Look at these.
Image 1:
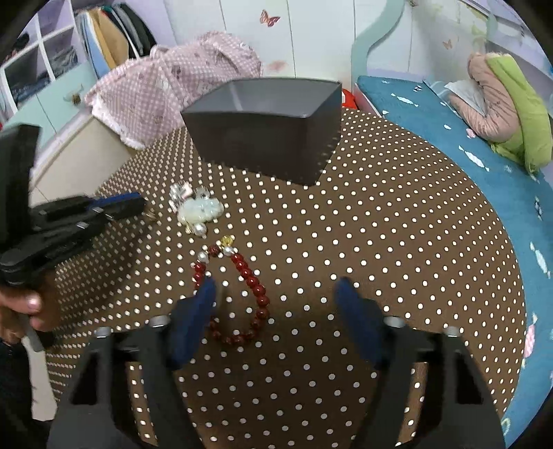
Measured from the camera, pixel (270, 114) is 14 cm away.
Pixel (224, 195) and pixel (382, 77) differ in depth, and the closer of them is pixel (224, 195).
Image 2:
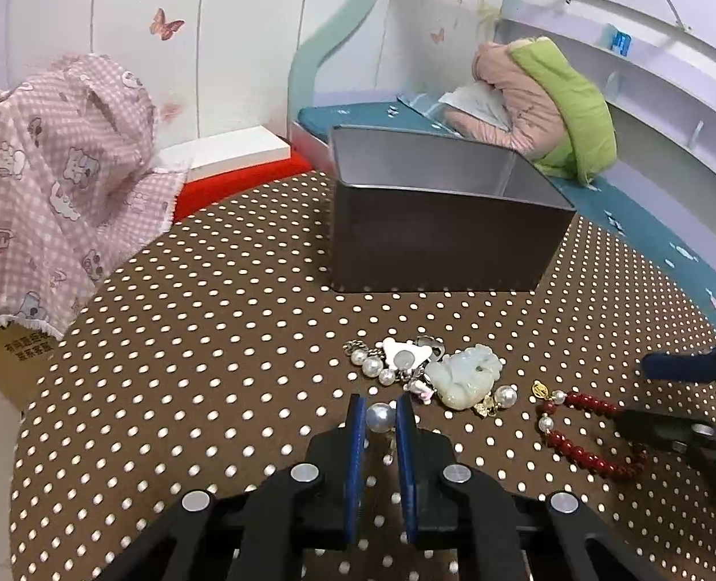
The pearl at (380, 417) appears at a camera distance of 13 cm.
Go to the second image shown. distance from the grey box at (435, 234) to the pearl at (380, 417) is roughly 10 cm
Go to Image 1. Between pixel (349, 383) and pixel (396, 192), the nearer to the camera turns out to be pixel (349, 383).
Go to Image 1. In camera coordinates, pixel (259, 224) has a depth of 17 cm.
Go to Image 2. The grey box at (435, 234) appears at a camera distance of 18 cm.
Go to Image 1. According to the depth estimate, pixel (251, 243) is 16 cm from the camera.
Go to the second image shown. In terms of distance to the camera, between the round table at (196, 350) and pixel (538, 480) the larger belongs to the round table at (196, 350).
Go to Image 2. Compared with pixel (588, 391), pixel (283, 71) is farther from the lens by 103 cm.
